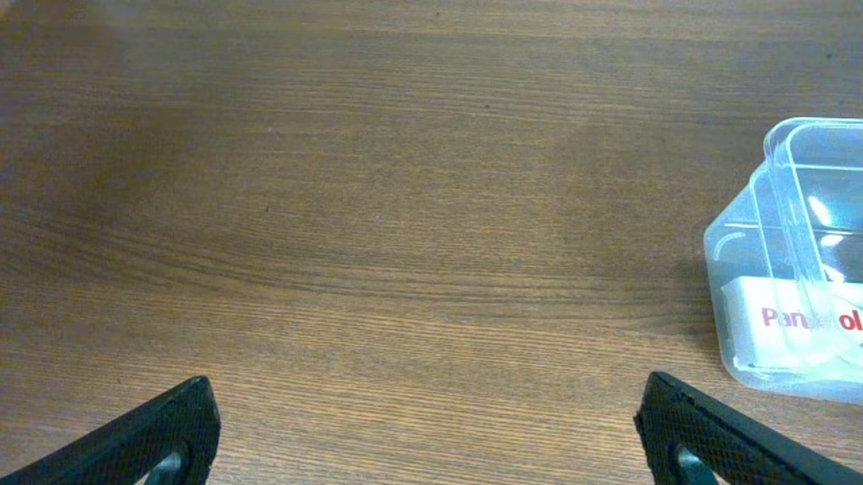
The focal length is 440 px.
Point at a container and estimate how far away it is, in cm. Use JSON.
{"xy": [784, 237], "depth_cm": 21.0}
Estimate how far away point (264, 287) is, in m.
0.311
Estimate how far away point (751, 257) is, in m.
0.267
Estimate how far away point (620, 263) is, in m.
0.303
